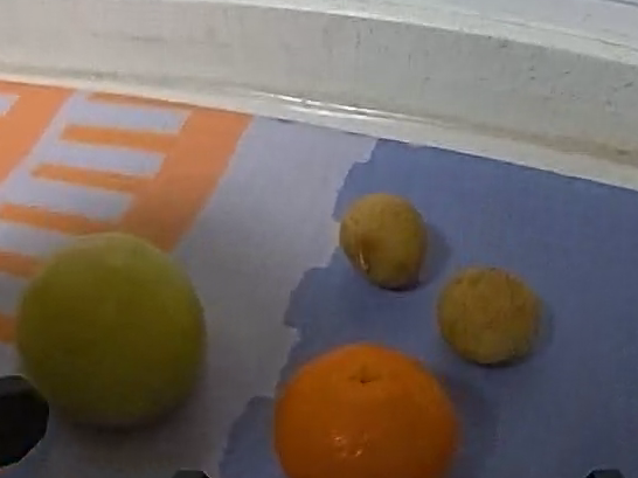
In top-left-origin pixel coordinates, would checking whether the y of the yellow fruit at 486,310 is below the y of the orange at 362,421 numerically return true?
Yes
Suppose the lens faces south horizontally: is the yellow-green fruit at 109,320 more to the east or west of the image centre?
East
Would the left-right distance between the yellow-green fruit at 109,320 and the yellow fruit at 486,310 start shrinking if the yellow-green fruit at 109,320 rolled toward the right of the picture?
Yes
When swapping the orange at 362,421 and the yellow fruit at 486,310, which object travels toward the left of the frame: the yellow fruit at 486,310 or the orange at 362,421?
The yellow fruit
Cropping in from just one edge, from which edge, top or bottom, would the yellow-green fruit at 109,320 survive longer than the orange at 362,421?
Bottom
